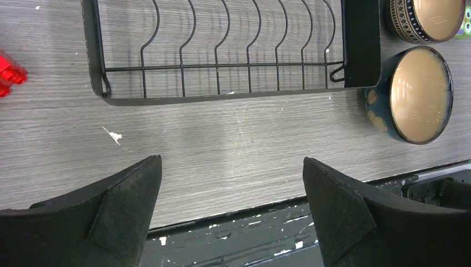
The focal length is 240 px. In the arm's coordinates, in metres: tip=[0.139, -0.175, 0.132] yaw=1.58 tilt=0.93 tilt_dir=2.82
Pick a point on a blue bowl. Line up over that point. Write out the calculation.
Blue bowl: pixel (376, 94)
Where the gripper would land: (188, 150)
Gap right in the image ~ 0.226 m
Gap up in the image ~ 0.067 m
Image right, in the arm's axes = (cos(yaw), sin(yaw)) = (cos(1.58), sin(1.58)) = (-0.009, 1.000)
Image up, in the arm's axes = (-sin(yaw), cos(yaw)) = (-1.000, -0.009)
Move = gap right * image right + gap up * image up = 0.226 * (-0.009, 1.000) + 0.067 * (-1.000, -0.009) = (-0.069, 0.225) m
Target = tip + move = (0.139, -0.175) + (-0.069, 0.225) = (0.070, 0.050) m
Distance to move = sqrt((-0.069)**2 + 0.225**2) = 0.235 m
Already lined up (within 0.02 m)? 0.235 >= 0.02, so no
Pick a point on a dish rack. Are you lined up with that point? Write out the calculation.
Dish rack: pixel (359, 65)
Where the gripper would land: (188, 150)
Gap right in the image ~ 0.197 m
Gap up in the image ~ 0.101 m
Image right, in the arm's axes = (cos(yaw), sin(yaw)) = (cos(1.58), sin(1.58)) = (-0.009, 1.000)
Image up, in the arm's axes = (-sin(yaw), cos(yaw)) = (-1.000, -0.009)
Move = gap right * image right + gap up * image up = 0.197 * (-0.009, 1.000) + 0.101 * (-1.000, -0.009) = (-0.103, 0.196) m
Target = tip + move = (0.139, -0.175) + (-0.103, 0.196) = (0.036, 0.021) m
Distance to move = sqrt((-0.103)**2 + 0.196**2) = 0.221 m
Lined up (within 0.02 m)? 0.221 >= 0.02, so no
